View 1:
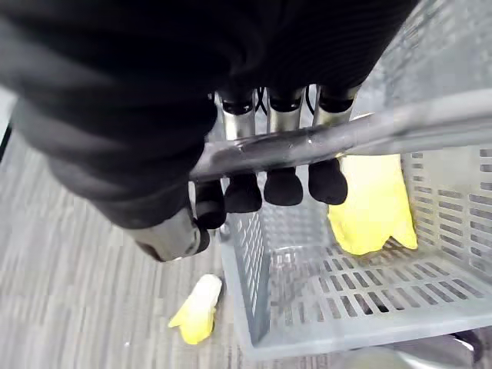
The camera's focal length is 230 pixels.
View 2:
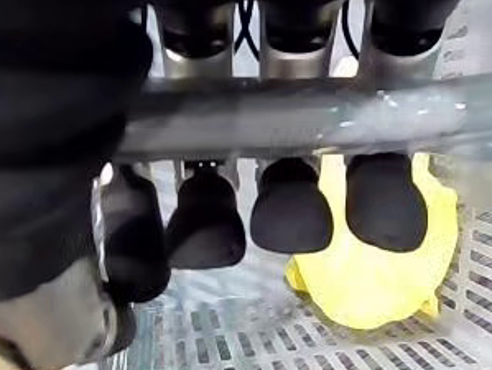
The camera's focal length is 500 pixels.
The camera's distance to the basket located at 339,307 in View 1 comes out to 0.235 m.
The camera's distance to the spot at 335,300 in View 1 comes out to 0.245 m.
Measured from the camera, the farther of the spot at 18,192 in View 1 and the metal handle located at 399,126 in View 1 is the spot at 18,192 in View 1.
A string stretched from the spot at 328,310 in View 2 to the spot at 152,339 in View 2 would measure 0.127 m.
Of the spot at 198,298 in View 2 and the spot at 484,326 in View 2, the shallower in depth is the spot at 484,326 in View 2.
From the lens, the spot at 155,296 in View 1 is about 0.755 m away.
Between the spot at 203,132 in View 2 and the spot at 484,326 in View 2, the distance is 0.309 m.
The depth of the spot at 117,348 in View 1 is 0.737 m.
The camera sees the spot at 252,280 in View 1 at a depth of 0.234 m.
